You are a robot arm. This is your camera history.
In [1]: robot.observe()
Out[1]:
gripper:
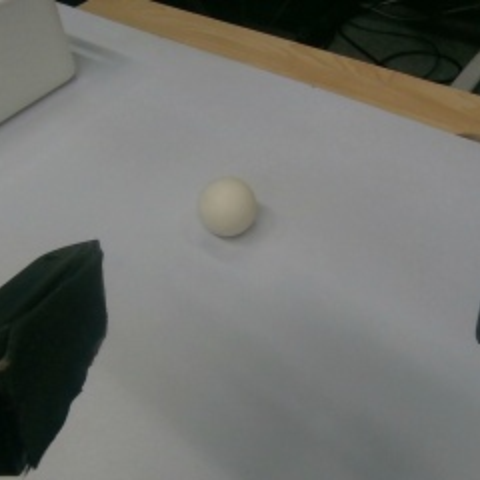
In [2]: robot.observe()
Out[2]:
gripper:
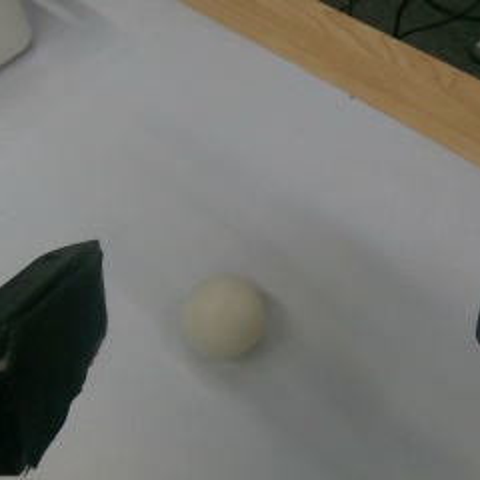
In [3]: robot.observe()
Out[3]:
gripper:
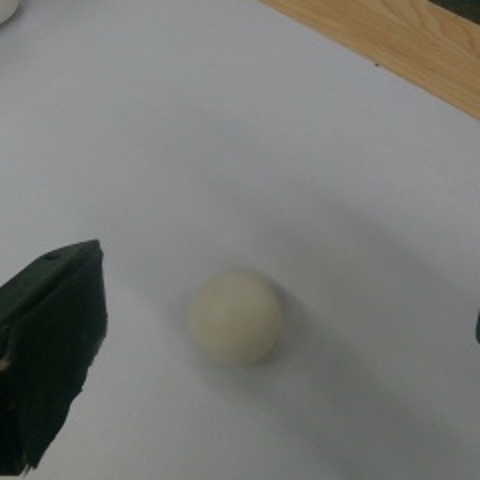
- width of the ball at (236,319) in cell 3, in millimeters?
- 40 millimetres wide.
